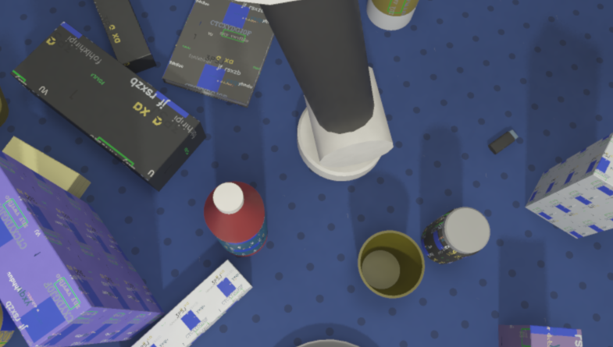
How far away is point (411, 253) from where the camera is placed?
2.285 feet

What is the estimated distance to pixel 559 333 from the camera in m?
0.633

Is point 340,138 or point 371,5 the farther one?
point 371,5

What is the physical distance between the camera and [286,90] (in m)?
0.813

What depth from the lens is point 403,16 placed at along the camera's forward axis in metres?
0.816

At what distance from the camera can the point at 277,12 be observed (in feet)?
1.249

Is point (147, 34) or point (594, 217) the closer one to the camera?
point (594, 217)

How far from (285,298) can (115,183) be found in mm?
294

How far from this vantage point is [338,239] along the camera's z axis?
2.472 ft

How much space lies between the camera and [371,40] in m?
0.843

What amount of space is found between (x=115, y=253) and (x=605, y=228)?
2.092ft

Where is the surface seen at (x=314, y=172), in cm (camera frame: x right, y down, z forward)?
(1.2, -0.1, 77.9)

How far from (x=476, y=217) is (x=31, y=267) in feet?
1.604

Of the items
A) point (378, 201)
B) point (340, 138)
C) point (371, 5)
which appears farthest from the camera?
point (371, 5)

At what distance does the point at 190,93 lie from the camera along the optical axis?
2.638 feet

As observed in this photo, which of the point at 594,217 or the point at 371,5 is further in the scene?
the point at 371,5

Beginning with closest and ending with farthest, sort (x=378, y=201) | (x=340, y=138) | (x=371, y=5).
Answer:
(x=340, y=138) → (x=378, y=201) → (x=371, y=5)

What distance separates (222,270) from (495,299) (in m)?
0.380

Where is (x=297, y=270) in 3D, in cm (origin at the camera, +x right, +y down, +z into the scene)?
(-1.2, 13.5, 73.9)

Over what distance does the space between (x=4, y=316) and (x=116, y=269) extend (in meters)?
0.177

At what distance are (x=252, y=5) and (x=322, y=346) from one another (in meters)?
0.523

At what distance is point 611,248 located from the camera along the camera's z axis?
0.767m

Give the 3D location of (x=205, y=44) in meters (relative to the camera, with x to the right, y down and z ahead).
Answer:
(-0.154, -0.198, 0.810)
